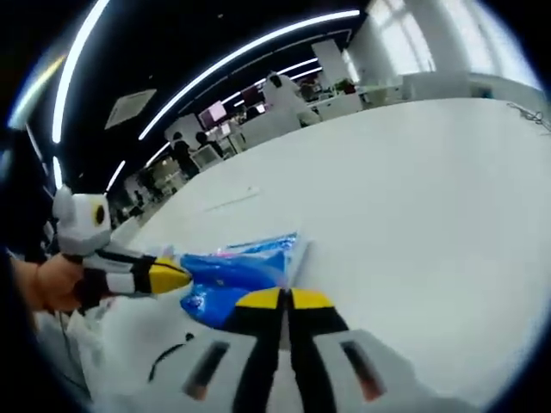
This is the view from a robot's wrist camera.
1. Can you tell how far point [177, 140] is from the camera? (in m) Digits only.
3.07
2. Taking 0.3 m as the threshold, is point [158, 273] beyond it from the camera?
No
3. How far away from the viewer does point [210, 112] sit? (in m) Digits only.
3.01
